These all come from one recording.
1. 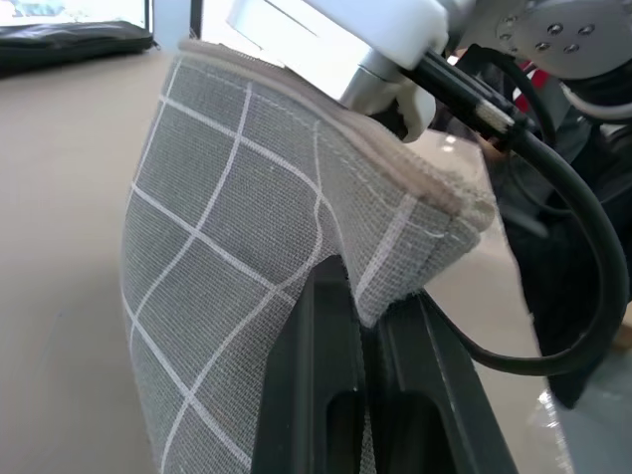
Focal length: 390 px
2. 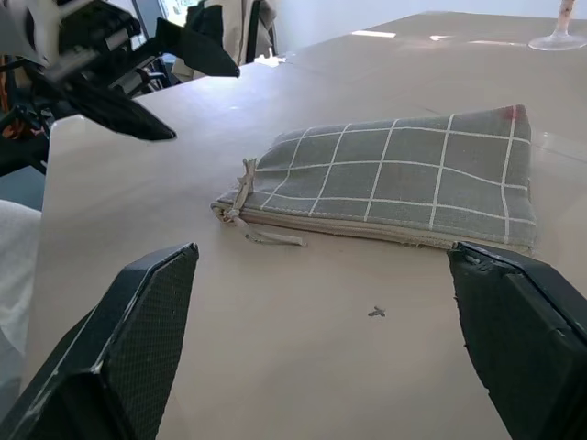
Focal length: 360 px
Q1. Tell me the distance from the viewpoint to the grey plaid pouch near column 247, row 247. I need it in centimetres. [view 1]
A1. Roughly 11.1 centimetres.

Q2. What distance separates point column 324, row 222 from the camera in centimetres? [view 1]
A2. Roughly 9.4 centimetres.

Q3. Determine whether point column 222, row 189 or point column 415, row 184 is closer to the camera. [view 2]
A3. Point column 415, row 184.

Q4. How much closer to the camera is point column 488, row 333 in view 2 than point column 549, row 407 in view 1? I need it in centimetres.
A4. 12.7 centimetres.

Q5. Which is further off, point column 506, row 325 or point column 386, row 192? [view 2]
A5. Point column 386, row 192.

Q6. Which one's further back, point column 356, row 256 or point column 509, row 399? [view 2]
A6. Point column 356, row 256.

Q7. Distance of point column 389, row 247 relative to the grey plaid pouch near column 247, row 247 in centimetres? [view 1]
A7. Roughly 5.5 centimetres.

